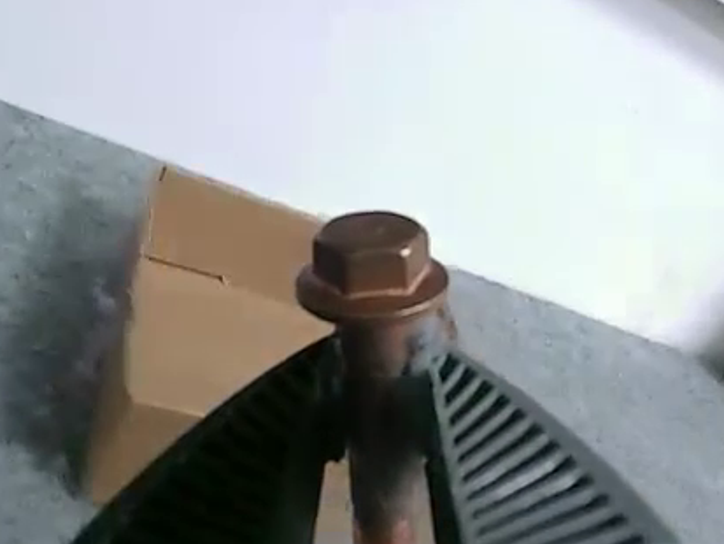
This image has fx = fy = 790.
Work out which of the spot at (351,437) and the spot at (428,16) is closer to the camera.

The spot at (351,437).

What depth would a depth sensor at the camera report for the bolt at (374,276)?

About 10.1 cm.

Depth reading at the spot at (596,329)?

About 60.3 cm.

